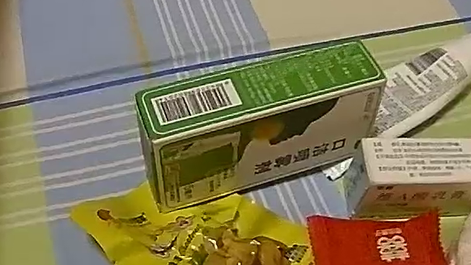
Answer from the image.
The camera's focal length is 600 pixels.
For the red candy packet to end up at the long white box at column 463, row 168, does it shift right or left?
right
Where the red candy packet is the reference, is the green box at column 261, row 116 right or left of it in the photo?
left
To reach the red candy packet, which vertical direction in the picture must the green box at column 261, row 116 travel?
down
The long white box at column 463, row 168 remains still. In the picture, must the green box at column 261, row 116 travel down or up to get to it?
down
